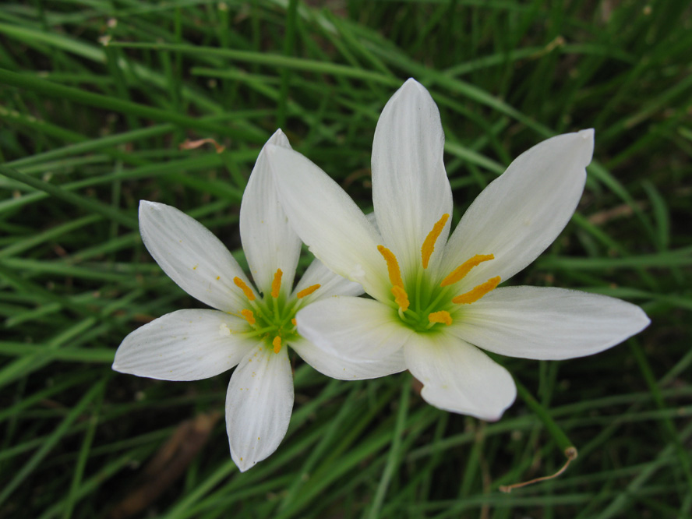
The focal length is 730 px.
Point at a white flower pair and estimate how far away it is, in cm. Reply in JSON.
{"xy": [386, 266], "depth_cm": 12.0}
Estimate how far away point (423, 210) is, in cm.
11.9
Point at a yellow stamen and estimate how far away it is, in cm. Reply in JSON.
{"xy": [465, 269], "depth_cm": 11.7}
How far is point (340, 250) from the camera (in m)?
0.114
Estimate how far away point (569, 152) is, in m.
0.107
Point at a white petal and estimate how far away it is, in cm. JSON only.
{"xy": [548, 323], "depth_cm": 11.0}
